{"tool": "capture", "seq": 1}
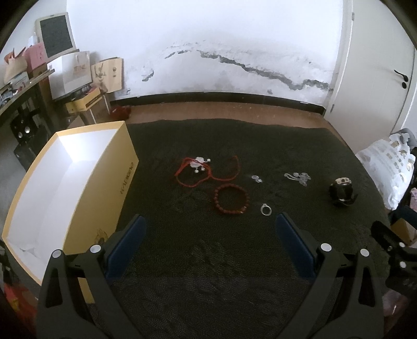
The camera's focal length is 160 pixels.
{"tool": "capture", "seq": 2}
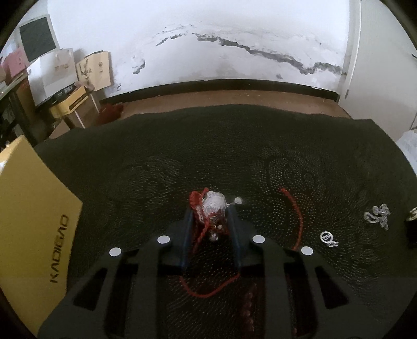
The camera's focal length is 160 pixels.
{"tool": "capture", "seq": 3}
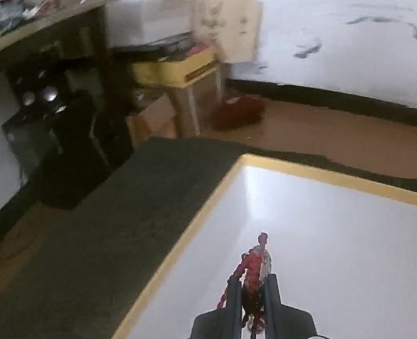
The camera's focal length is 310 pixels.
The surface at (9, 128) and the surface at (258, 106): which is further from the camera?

the surface at (258, 106)

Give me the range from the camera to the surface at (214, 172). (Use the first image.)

about 32.1 centimeters

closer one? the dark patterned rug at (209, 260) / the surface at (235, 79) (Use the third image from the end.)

the dark patterned rug at (209, 260)

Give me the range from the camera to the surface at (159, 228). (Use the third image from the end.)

about 24.0 centimeters

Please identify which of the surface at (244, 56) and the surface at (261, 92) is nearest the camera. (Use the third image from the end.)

the surface at (244, 56)

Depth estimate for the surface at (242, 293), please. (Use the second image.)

about 8.7 centimeters

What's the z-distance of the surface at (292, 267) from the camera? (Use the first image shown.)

about 19.0 centimeters

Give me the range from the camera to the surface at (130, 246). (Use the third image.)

about 41.7 centimeters

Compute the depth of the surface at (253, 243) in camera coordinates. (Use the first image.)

about 22.4 centimeters

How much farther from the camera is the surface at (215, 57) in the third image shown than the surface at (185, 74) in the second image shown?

22.8 centimeters

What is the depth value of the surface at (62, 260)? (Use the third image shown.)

about 41.2 centimeters

